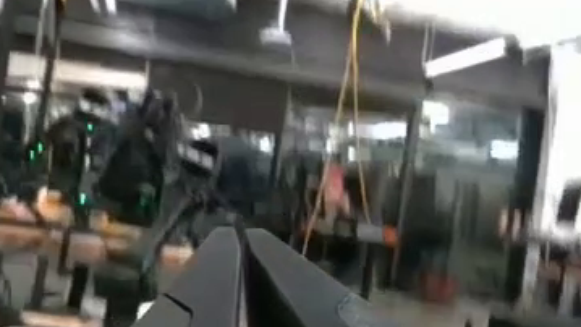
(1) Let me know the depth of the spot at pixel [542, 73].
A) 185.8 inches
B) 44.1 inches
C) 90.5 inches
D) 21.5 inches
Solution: A
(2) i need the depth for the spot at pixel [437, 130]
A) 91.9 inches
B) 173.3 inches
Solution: B
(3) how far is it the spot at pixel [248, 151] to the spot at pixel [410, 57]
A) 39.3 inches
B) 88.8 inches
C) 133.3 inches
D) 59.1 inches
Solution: D
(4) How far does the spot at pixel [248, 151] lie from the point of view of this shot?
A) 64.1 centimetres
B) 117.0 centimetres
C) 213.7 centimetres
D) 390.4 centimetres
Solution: D
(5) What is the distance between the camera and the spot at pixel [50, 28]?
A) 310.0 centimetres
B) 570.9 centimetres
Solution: A
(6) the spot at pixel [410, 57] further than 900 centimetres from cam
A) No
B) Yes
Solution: A
